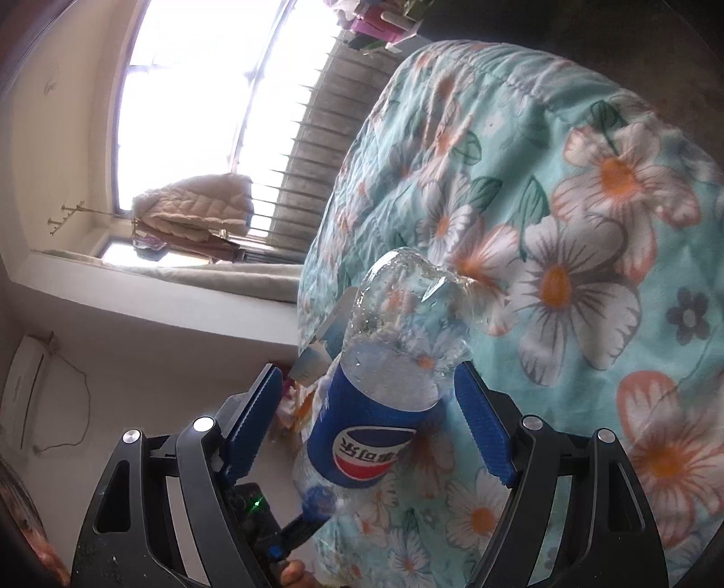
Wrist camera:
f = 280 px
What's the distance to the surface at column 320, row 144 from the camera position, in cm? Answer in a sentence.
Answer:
The range from the camera to the surface at column 320, row 144 is 188.5 cm.
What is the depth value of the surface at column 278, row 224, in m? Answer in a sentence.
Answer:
The surface at column 278, row 224 sits 2.310 m from the camera.
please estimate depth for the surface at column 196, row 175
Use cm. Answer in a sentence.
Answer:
In camera coordinates, the surface at column 196, row 175 has a depth of 181.7 cm.
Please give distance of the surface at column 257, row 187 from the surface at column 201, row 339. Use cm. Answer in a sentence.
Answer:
A string stretched from the surface at column 257, row 187 to the surface at column 201, row 339 would measure 135.7 cm.
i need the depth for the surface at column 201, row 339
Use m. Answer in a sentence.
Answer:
Looking through the camera, the surface at column 201, row 339 is about 1.374 m away.
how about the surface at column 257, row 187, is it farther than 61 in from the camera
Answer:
Yes
